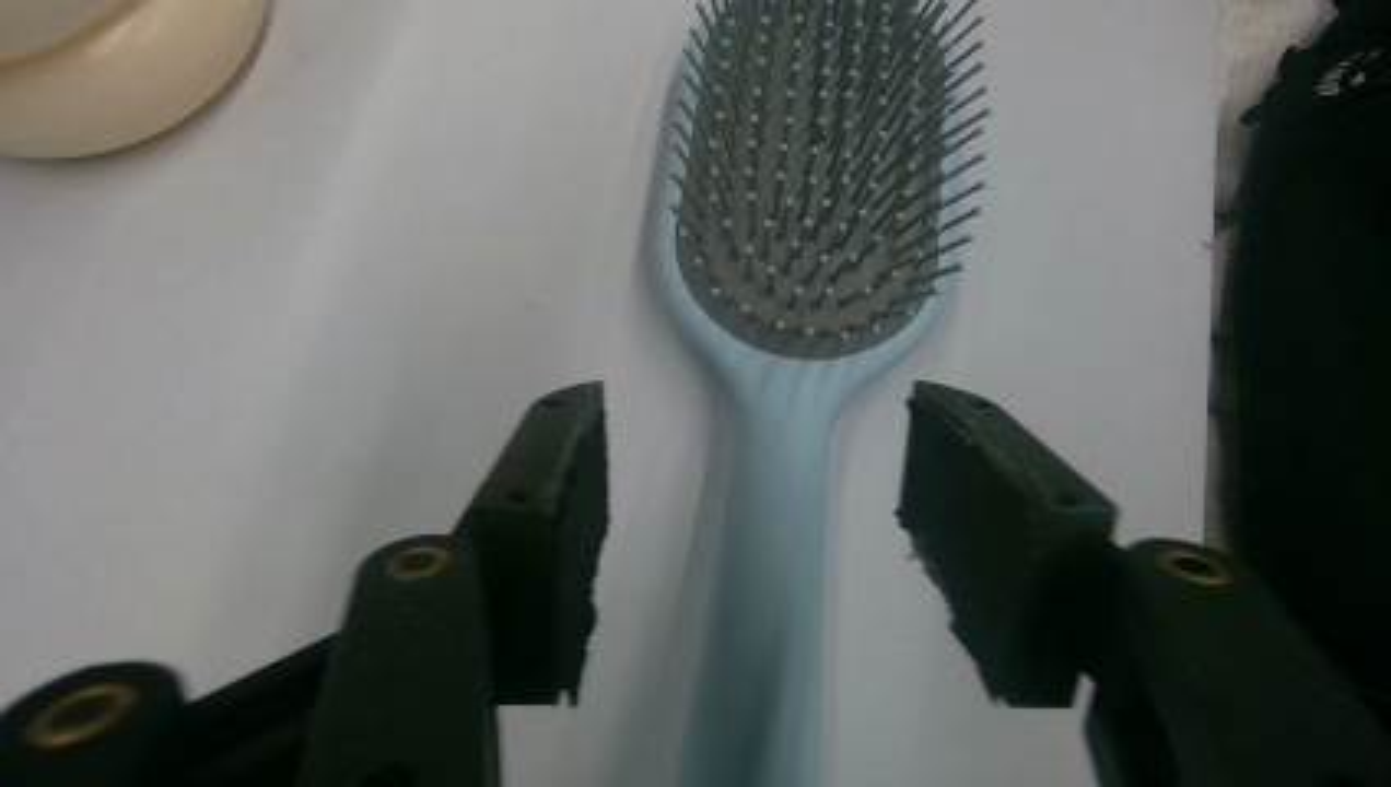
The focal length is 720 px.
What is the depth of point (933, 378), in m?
0.180
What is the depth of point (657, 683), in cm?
16.1
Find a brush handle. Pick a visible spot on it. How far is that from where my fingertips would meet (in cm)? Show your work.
Where the fingertips would meet: pixel (756, 440), depth ≈ 11.4 cm
Brush handle: pixel (756, 703), depth ≈ 15.1 cm
Ahead = object depth − fingertip depth = 15.1 − 11.4 = 3.7 cm
Right of the fingertips ≈ 0.3 cm
Down from the fingertips ≈ 5.9 cm
Straight-line distance = √(ahead² + right² + down²) = √(3.7² + 0.3² + 5.9²) = 7.0 cm
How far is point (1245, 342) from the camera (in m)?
0.181
